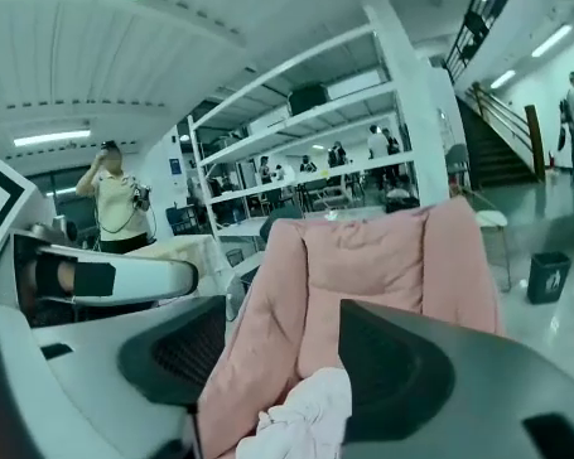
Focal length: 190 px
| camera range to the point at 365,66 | 117.1cm |
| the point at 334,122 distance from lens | 146.5cm |
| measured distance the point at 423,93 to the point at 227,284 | 197.3cm |
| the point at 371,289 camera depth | 50.8cm |
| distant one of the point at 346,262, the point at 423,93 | the point at 423,93 |
